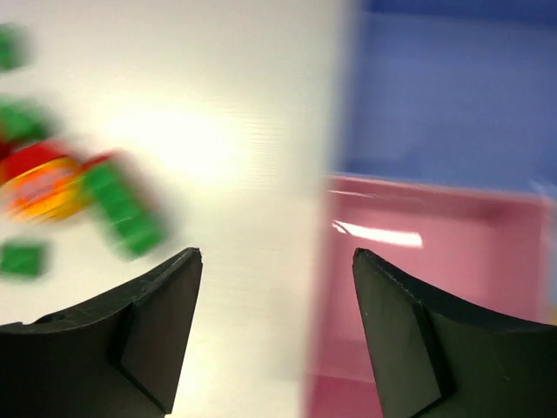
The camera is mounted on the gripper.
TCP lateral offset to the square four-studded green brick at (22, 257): Left 222 mm
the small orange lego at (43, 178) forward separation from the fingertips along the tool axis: 118 mm
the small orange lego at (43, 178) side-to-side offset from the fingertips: Left 192 mm
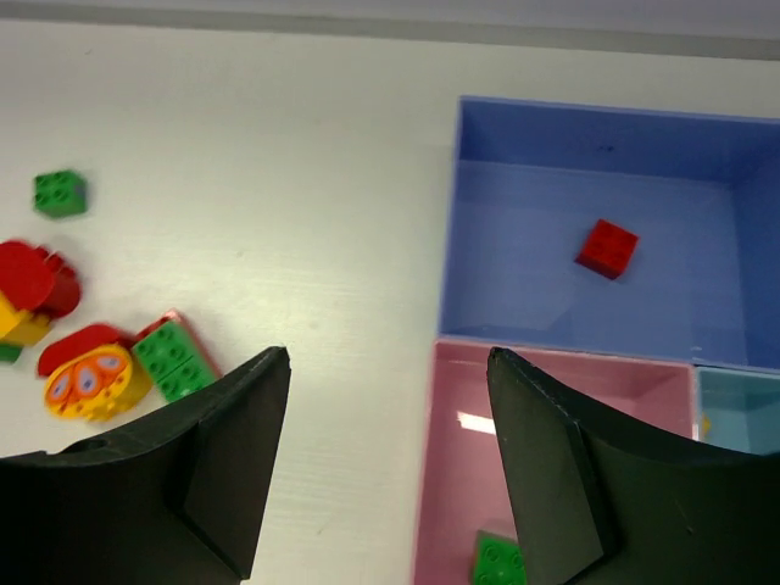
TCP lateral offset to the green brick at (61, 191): Left 260 mm
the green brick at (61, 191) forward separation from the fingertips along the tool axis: 224 mm
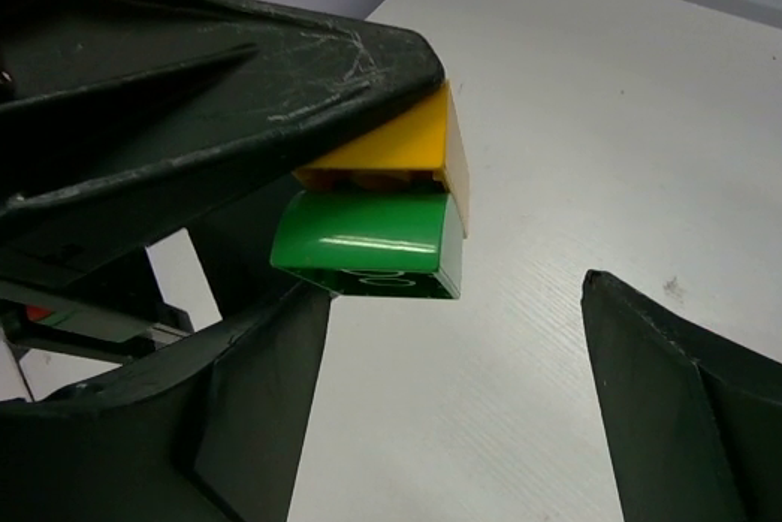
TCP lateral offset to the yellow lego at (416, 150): Left 7 mm
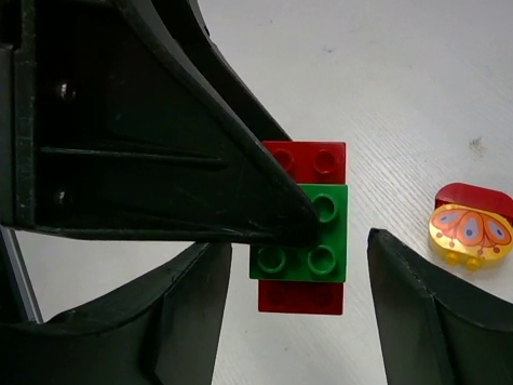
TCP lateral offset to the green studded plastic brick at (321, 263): Right 8 mm
